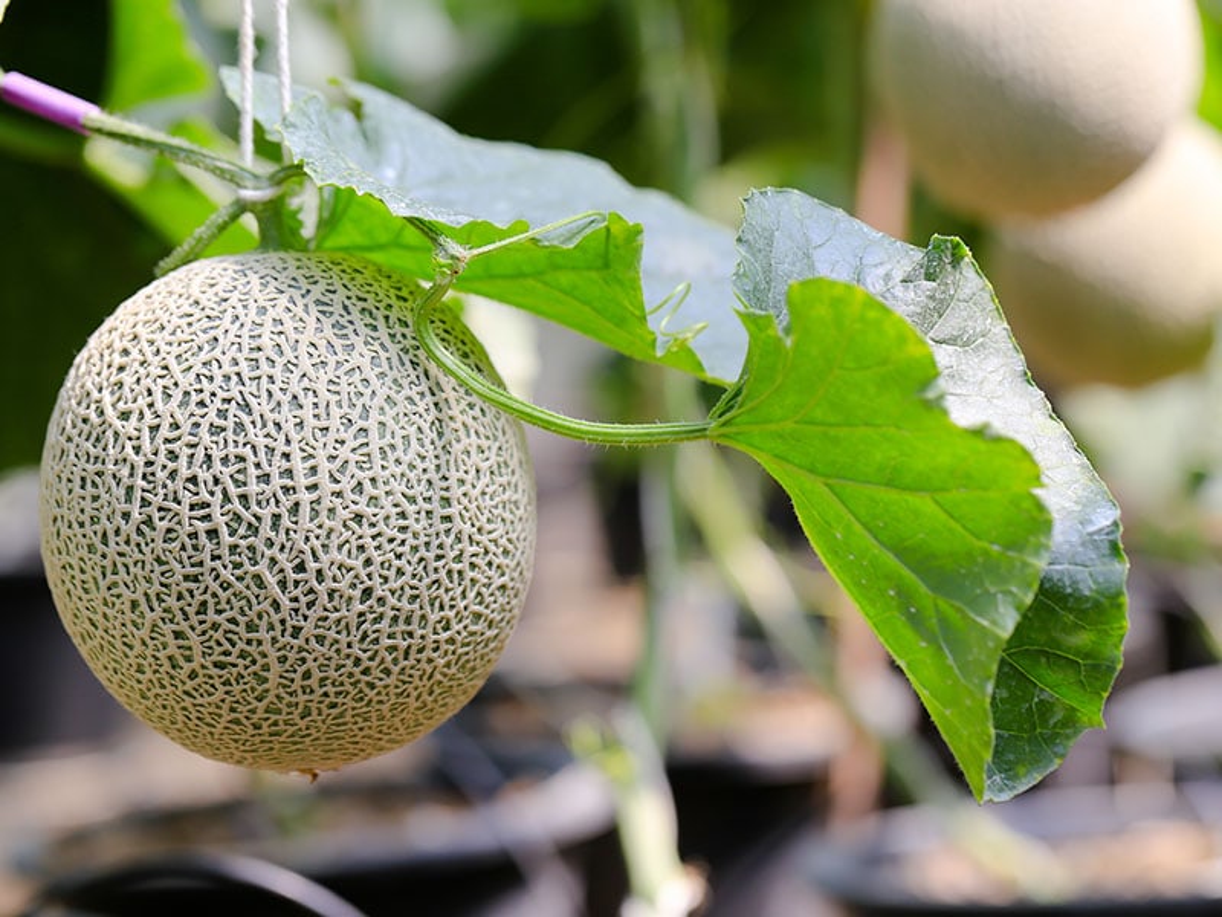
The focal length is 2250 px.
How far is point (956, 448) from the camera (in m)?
0.57
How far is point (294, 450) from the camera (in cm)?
60.0
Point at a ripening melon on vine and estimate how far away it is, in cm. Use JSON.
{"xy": [284, 514], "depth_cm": 59.8}
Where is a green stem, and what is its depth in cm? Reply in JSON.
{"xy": [529, 408], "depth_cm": 60.2}
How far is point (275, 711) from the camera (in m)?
0.61
